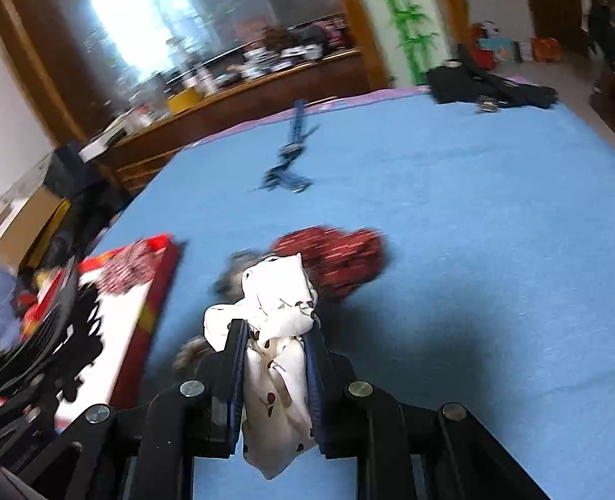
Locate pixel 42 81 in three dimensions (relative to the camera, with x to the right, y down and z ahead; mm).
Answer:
(-1152, -768, 854)

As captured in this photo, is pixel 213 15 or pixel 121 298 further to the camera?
pixel 213 15

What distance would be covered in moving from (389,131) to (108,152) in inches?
45.14

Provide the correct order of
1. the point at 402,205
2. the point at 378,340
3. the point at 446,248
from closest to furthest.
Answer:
the point at 378,340 → the point at 446,248 → the point at 402,205

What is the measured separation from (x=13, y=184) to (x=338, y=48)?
166.8 centimetres

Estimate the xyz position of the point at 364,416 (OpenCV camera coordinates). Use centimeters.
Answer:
(1.5, 4.0, 6.6)

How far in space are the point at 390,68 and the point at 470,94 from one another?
0.434m

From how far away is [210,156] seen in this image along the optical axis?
627 mm

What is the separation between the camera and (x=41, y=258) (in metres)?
0.870

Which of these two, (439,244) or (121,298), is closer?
(439,244)

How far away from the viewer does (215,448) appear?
5.9 centimetres

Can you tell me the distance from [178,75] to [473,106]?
899 millimetres

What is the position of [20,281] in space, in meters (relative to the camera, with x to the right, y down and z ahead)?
(-1.120, 0.130, 0.831)

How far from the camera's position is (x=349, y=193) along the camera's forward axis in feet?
1.183

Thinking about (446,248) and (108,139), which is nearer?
(446,248)

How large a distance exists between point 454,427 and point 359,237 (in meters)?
0.169

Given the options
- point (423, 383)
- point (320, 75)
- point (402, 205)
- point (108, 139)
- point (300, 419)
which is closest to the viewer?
point (300, 419)

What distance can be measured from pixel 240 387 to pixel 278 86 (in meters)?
0.811

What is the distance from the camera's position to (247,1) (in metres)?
0.710

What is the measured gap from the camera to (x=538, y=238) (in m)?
0.222

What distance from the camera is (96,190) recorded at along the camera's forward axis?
3.778 feet

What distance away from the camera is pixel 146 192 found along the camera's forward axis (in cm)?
62.0

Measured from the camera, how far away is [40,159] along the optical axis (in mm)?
1198
